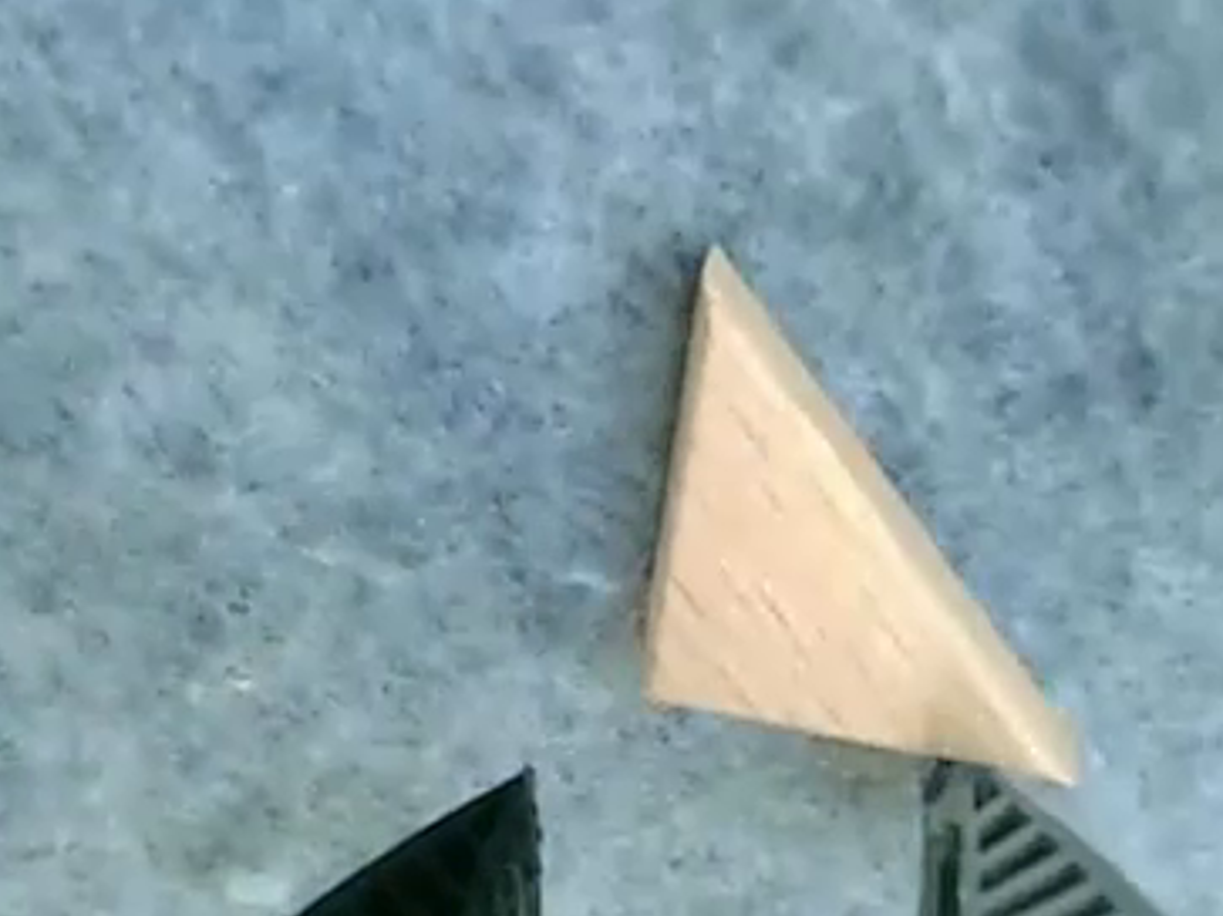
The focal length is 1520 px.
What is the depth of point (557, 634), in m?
0.129
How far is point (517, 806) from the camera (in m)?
0.123
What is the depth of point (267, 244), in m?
0.112
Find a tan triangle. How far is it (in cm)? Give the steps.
Position in the image: (810, 607)
Endpoints: (649, 692), (905, 506)
Size in the image = sqrt((905 - 649)**2 + (692 - 506)**2) = 316 px
True size ~ 2.5 cm
Distance from the camera = focal length * true size / size in the image = 1520 * 2.5 / 316 = 12.0 cm
